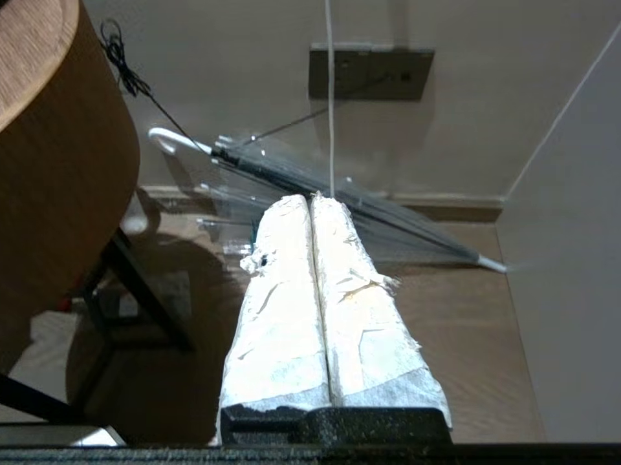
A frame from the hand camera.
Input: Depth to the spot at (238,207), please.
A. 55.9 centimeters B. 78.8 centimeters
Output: B
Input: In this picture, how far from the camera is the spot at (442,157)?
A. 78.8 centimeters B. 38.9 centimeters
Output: A
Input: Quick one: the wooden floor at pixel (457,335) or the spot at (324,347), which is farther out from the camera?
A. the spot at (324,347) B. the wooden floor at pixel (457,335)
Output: B
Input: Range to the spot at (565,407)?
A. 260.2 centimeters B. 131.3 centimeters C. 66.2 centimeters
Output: C
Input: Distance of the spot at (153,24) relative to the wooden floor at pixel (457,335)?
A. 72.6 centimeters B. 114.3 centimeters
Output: A
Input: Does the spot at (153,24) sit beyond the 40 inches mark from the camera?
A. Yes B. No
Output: B
